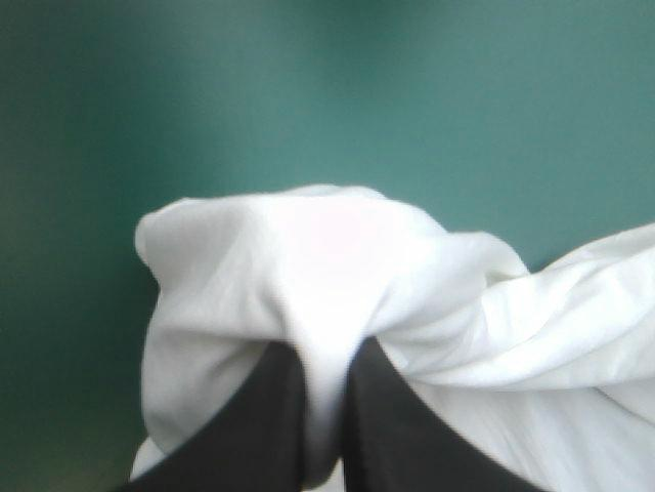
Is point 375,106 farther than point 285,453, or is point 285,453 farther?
point 375,106

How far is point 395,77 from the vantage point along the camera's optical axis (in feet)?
1.165

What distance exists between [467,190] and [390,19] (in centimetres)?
14.0

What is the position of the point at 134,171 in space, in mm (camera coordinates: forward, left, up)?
(323, 120, 31)

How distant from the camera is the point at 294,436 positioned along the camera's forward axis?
0.244 ft

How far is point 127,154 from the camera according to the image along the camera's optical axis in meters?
0.326

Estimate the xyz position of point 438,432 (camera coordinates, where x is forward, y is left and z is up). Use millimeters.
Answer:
(73, -16, -30)

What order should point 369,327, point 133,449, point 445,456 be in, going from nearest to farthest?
1. point 445,456
2. point 369,327
3. point 133,449

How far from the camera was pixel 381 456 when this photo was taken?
0.215 feet

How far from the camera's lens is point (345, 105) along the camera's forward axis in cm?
34.6

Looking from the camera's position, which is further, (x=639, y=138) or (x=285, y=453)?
(x=639, y=138)

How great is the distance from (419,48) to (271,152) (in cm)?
13.3

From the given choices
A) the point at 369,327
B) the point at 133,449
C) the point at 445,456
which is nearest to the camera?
the point at 445,456

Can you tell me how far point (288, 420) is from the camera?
0.076 meters

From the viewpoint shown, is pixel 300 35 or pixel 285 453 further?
pixel 300 35

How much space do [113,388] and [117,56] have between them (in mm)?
218

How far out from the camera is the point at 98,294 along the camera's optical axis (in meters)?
0.296

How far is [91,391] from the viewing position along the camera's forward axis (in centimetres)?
27.9

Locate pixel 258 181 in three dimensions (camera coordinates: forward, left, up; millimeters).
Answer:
(324, 42, 25)

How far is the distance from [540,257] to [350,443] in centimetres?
26.5

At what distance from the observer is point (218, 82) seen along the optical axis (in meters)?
0.347

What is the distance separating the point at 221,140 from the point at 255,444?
0.282 m

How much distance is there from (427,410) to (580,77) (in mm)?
353
